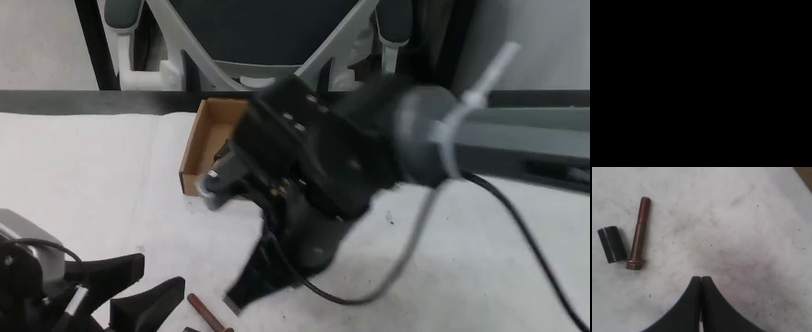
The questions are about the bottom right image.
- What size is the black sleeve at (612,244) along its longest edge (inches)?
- 1.4 inches
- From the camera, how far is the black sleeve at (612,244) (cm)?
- 16.4 centimetres
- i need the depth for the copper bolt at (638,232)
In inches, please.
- 6.7 inches
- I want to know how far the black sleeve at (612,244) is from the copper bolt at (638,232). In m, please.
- 0.026 metres
